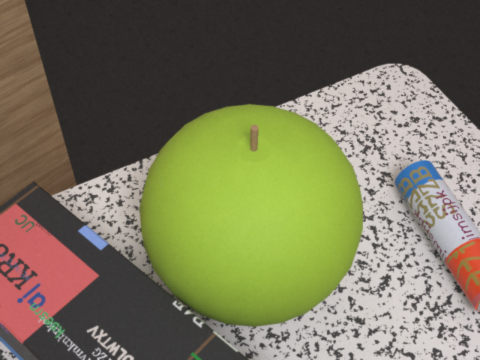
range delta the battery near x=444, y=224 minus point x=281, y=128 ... 45 mm
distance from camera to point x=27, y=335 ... 236 mm
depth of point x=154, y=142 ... 1227 mm
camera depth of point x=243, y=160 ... 232 mm
